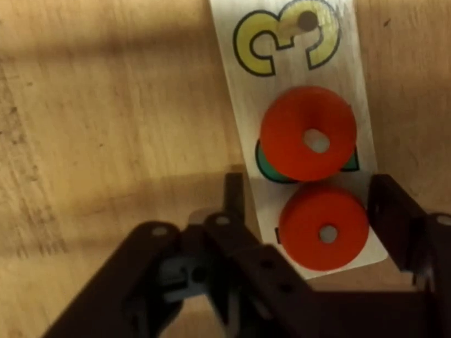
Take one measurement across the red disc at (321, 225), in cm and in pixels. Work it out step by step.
Real size ≈ 3.5 cm
Endpoints: (292, 196), (354, 258)
Size in the image = sqrt((354 - 292)^2 + (258 - 196)^2) = 88 px
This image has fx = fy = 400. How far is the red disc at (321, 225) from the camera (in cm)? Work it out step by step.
Distance = focal length * real size / size in the image = 400 * 3.5 / 88 = 15.9 cm
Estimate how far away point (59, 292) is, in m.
0.183
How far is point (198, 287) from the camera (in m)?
0.118
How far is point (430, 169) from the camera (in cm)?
18.4
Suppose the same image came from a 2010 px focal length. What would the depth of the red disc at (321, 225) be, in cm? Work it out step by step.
Distance = focal length * real size / size in the image = 2010 * 3.5 / 88 = 79.9 cm
